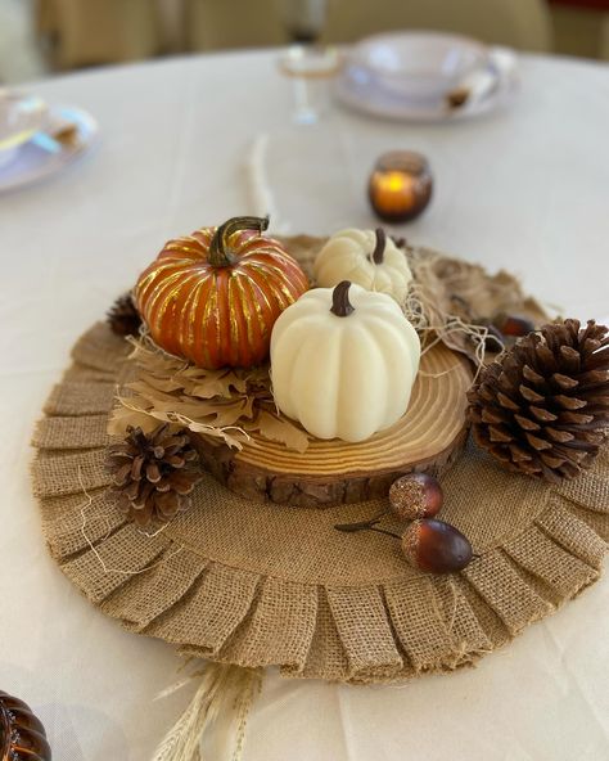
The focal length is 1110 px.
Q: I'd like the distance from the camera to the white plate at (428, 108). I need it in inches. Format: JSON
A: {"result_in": 54.1}
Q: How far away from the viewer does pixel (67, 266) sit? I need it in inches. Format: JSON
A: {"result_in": 45.5}
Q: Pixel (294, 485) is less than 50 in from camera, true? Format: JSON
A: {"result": true}
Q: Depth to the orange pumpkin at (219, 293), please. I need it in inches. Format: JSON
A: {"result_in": 34.2}
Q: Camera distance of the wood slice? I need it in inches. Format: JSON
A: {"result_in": 33.2}
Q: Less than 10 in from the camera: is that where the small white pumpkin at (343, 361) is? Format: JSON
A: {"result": false}
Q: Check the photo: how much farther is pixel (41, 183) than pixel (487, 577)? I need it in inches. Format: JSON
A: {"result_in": 18.9}
